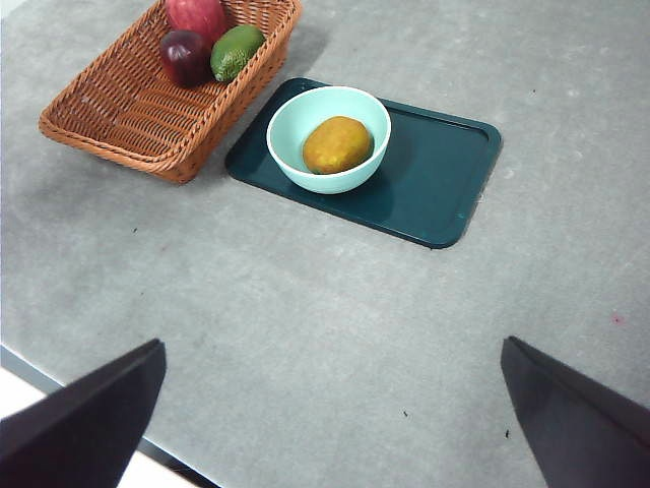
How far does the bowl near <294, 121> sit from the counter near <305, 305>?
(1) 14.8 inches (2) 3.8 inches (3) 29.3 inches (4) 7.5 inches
4
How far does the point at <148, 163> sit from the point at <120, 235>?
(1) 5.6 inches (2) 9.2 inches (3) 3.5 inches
3
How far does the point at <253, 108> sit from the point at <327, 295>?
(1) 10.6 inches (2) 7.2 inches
1
